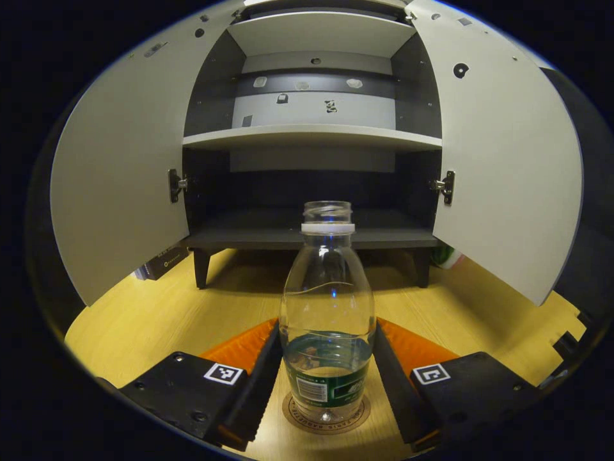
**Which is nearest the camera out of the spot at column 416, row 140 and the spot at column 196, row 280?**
The spot at column 416, row 140

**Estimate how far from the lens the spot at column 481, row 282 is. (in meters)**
0.351 m

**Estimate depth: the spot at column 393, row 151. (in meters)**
0.449 m

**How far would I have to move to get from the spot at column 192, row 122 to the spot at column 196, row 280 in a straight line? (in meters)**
0.363 m

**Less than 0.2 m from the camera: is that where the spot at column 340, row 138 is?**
No

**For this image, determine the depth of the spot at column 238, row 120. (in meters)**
0.511 m

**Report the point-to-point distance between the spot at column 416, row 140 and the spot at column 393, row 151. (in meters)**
0.187 m

